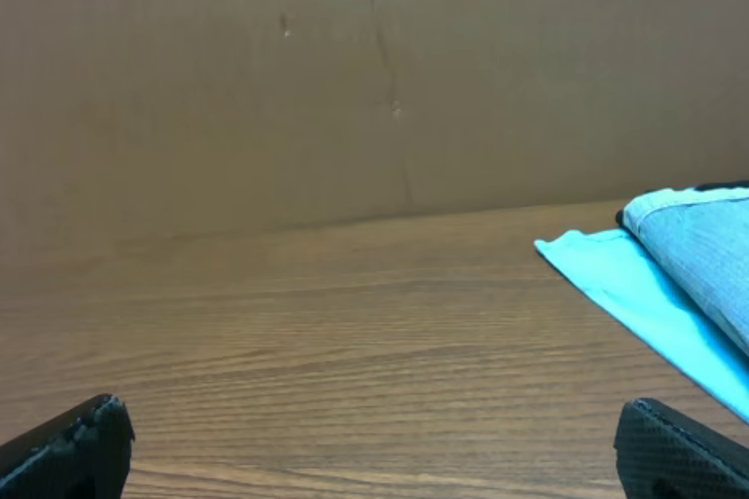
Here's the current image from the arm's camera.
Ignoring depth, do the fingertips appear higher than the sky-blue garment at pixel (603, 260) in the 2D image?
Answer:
No.
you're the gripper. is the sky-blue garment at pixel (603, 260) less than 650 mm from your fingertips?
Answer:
Yes.
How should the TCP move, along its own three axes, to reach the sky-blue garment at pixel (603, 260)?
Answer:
Right: 205 mm / down: 144 mm / forward: 342 mm.
